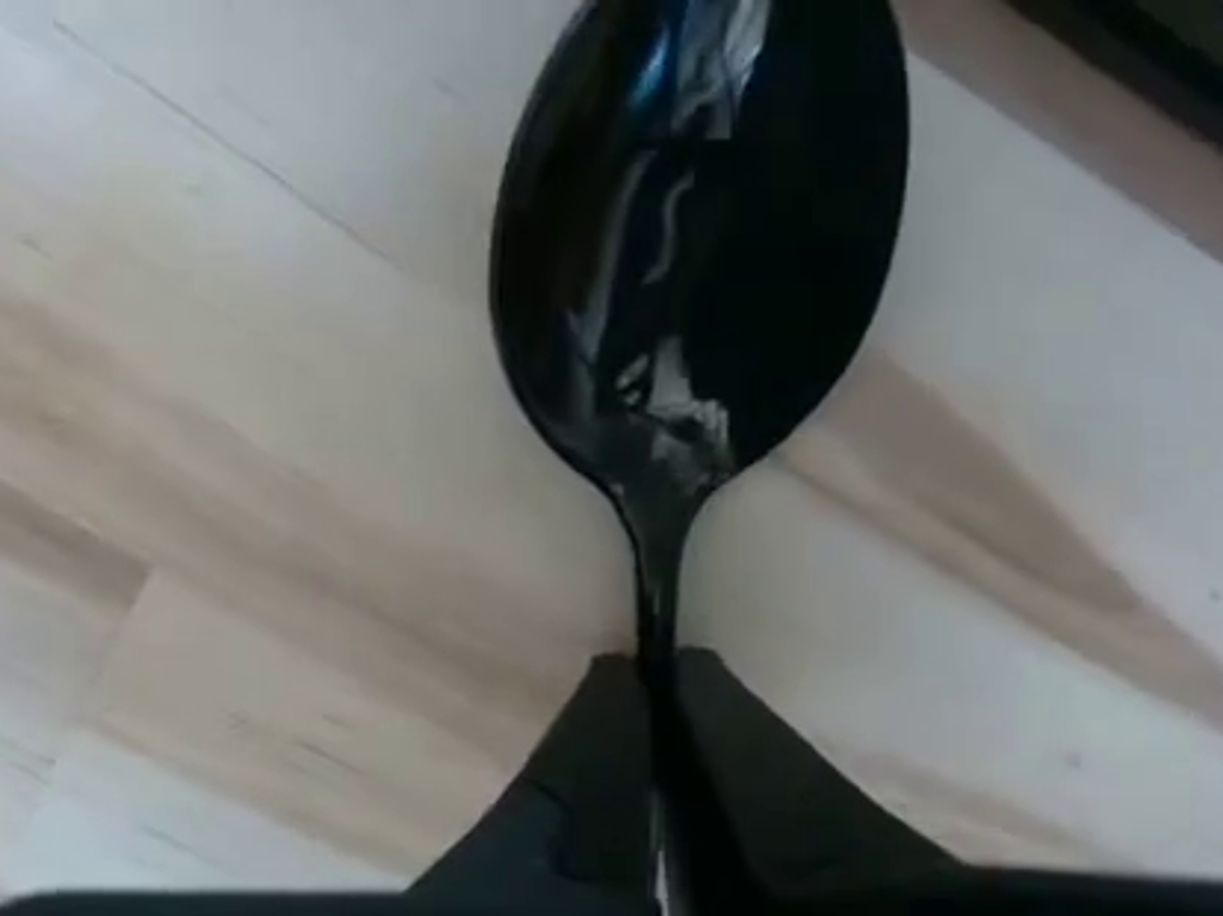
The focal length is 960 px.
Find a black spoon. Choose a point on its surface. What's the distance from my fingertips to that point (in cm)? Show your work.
Where the fingertips would meet: pixel (630, 702), depth ≈ 10.9 cm
Black spoon: pixel (710, 158), depth ≈ 8.6 cm
Ahead = object depth - fingertip depth = 8.6 - 10.9 = -2.3 cm
Right of the fingertips ≈ 0.5 cm
Down from the fingertips ≈ -5.2 cm
Straight-line distance = √(ahead² + right² + down²) = √((-2.3)² + 0.5² + (-5.2)²) = 5.7 cm
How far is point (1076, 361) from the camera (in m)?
0.091
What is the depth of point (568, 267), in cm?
8.9
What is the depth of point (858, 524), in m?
0.096
